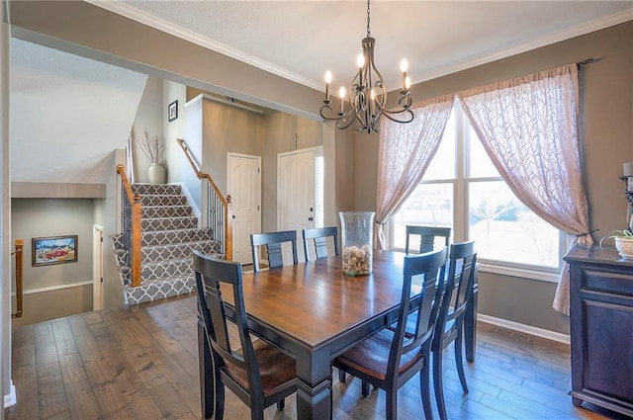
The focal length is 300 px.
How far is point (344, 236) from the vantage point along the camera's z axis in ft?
7.45

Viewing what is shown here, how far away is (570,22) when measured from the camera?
8.04 feet

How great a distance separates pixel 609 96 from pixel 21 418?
4.73 meters

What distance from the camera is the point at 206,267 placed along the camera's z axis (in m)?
1.33

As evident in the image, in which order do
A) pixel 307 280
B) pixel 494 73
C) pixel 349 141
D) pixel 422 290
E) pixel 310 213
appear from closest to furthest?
pixel 422 290
pixel 307 280
pixel 494 73
pixel 349 141
pixel 310 213

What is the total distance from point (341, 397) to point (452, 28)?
301cm

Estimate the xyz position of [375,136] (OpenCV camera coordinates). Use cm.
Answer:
(78, -97, 393)

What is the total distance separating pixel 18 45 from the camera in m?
2.66

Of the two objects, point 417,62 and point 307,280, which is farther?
point 417,62

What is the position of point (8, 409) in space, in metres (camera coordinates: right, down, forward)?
(-1.90, 1.23, 1.83)

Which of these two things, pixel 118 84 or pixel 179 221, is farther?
pixel 179 221

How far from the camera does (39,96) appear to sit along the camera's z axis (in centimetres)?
312

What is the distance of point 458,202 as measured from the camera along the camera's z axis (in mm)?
3299

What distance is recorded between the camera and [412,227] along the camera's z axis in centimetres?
290

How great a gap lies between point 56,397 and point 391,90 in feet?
14.1

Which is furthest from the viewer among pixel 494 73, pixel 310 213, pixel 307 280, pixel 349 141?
pixel 310 213

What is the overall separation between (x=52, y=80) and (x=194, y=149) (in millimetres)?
2558

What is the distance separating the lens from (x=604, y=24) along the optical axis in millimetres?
2418

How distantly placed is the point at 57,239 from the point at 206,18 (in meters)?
5.33

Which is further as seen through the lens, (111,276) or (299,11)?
(111,276)

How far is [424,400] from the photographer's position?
159 centimetres

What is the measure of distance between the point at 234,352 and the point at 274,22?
2.44m

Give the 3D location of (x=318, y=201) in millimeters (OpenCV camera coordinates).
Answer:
(42, -150, 4996)
